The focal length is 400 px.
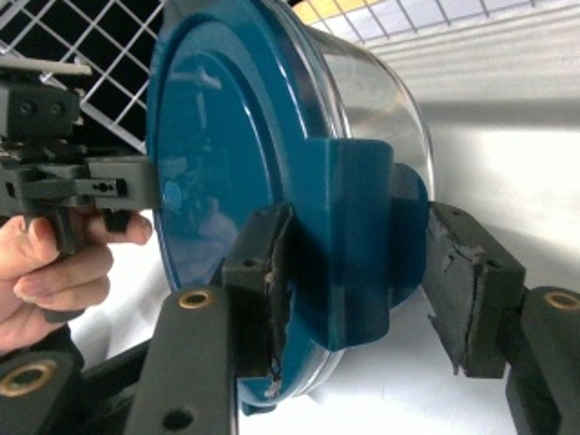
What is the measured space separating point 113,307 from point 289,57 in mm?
358

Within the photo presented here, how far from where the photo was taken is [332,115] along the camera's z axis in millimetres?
90

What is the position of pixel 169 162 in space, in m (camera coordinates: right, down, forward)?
(-0.059, -0.027, 0.199)

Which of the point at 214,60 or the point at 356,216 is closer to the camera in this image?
the point at 356,216

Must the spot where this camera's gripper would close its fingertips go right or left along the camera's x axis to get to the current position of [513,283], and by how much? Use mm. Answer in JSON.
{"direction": "right", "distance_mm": 23}

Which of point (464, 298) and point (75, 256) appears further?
point (75, 256)

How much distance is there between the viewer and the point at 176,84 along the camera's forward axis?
17.5 cm

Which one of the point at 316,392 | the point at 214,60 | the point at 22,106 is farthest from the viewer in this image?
the point at 22,106

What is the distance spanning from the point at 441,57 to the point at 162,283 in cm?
27.3

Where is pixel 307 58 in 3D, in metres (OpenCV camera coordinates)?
(0.004, -0.037, 0.092)

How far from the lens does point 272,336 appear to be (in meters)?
0.072

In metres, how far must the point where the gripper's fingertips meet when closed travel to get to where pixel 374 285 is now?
0.023

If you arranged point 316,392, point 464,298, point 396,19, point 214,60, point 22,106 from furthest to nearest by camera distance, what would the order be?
point 396,19
point 22,106
point 316,392
point 214,60
point 464,298

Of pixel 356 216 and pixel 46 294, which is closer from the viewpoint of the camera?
pixel 356 216

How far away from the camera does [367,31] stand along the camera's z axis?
12.25 inches

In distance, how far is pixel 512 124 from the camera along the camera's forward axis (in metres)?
0.164

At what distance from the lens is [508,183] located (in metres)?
0.150

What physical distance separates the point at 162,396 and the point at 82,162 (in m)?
0.244

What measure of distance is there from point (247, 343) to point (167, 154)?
150 mm

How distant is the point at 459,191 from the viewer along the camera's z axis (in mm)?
165

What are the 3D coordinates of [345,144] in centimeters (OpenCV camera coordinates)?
(1.2, -1.5, 8.2)

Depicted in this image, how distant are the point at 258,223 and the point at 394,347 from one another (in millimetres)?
105

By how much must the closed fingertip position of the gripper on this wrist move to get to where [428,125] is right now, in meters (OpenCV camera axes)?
(0.056, -0.054, 0.088)

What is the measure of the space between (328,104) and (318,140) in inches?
0.48

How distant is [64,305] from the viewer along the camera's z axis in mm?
266

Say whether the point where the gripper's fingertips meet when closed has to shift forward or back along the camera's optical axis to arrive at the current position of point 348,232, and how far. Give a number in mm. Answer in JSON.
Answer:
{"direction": "back", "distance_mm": 25}

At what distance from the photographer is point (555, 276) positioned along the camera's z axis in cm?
12.1
